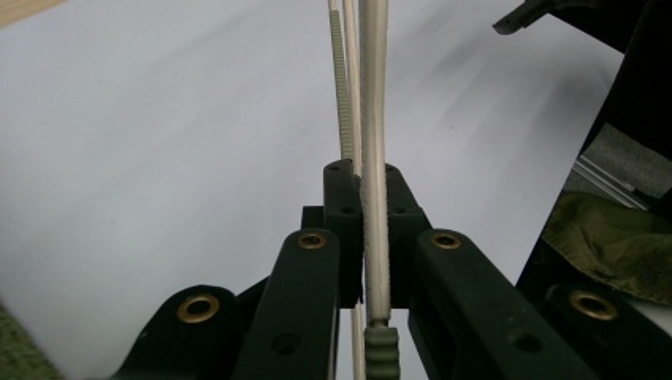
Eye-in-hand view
Let me check the distance from point <102, 54> to point <455, 163>. In mm, please. No need to be exact.
Answer: 342 mm.
Does point <21, 246> lie farther from the camera than point <102, 54>?
Answer: No.
is point <525, 26> further away than 680 mm from cam
Answer: No.
Is it point <143, 317> or point <455, 163> that's closer to the camera?
Answer: Point <143, 317>.
depth of point <165, 22>
In mm, please. No need to be exact.
Answer: 343 mm.
What's the distance from my viewpoint to point <124, 35>? In mm, please. No need to be exact.
Answer: 327 mm.
Roughly how far is point <525, 26> from point <21, 246> in the actual scene? In mm, please. No need to be exact.
Answer: 409 mm.
